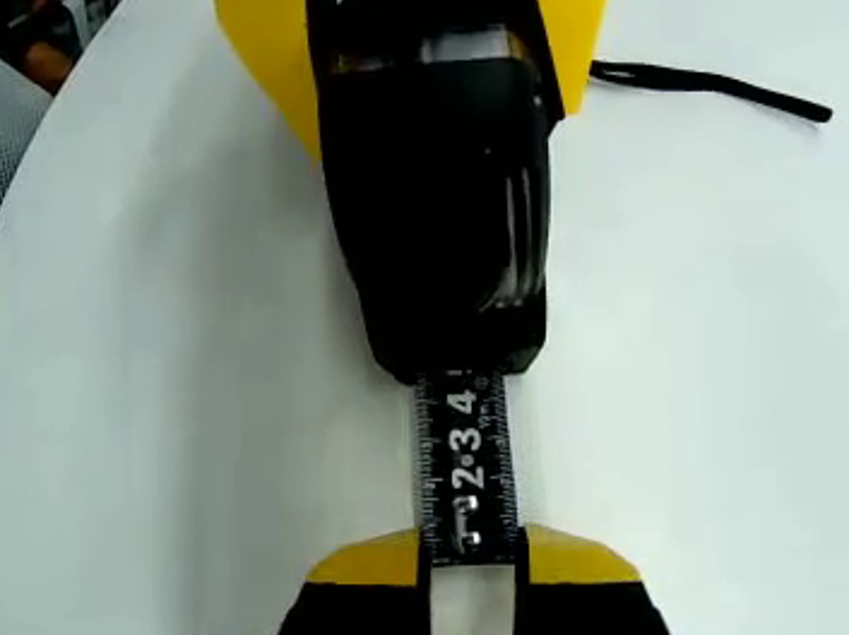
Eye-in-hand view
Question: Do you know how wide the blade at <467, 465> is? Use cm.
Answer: 2.3cm

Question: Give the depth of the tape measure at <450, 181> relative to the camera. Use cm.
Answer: 8.9cm

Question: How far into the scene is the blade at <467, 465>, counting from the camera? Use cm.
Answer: 12.2cm

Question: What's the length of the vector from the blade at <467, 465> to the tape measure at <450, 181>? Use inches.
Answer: 2.8in

